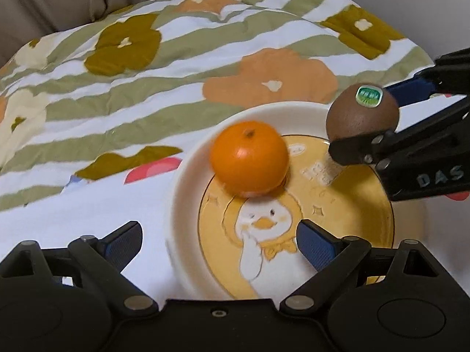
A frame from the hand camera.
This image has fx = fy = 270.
To pick up the small orange fruit at (248, 158), how wide is it across? No need to be exact.

0.06 meters.

At what distance from the camera does the flowered quilt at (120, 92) appear? No need to be exact.

0.63 meters.

